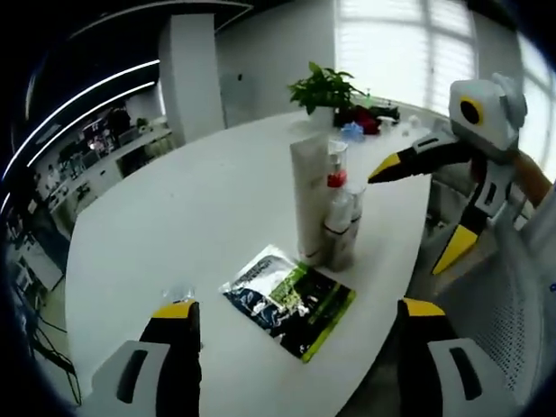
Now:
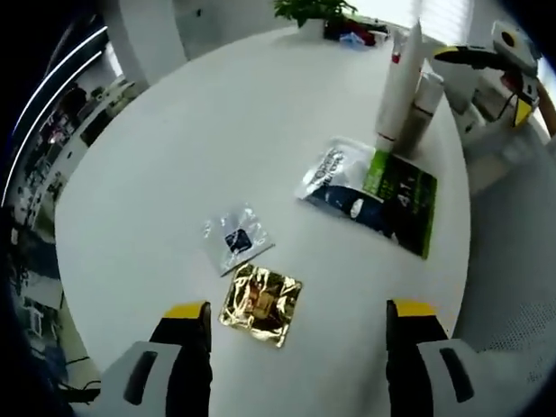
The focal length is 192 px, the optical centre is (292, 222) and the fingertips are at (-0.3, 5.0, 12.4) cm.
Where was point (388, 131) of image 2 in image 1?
[303, 248]
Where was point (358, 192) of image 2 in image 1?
[264, 297]
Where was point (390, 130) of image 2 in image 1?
[304, 248]
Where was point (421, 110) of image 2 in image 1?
[330, 230]
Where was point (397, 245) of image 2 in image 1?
[279, 345]
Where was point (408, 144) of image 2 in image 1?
[328, 259]
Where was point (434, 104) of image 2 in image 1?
[344, 223]
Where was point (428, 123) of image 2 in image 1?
[345, 240]
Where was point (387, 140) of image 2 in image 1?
[303, 255]
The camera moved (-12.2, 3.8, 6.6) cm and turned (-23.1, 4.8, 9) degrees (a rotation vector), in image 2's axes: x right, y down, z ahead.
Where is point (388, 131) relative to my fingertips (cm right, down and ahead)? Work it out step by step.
Same point in image 1: (303, 248)
Lens distortion: too large to triangulate
Depth ~ 18.3 cm
Right of the camera ~ 11.2 cm
Down from the camera ~ -10.6 cm
Offset = (right, down, depth) - fingertips = (11.2, -10.6, 18.3) - (-0.3, 5.0, 12.4) = (11.5, -15.6, 5.9) cm
Between the fingers? no
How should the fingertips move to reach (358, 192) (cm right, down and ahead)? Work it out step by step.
Same point in image 1: (264, 297)
Lens distortion: small
Corrected for the turn = (264, 297) rotated by (23.1, -4.8, -9) degrees = (255, 221)
Parallax in x = 255 - 358 = -103 px
Pixels from centre = 255 - 292 = -37 px
Depth = (focal length * move right - pixels from centre * move ahead) / parallax = (192 * (-12.2) - (-37) * 6.6) / (-103) = (-2342.4 - (-244.2)) / (-103) = -2098.2 / (-103) = 20.4 cm
Right of the camera ~ 7.4 cm
Down from the camera ~ -3.3 cm
Offset = (right, down, depth) - fingertips = (7.4, -3.3, 20.4) - (-0.3, 5.0, 12.4) = (7.7, -8.3, 8.0) cm
Between the fingers? no
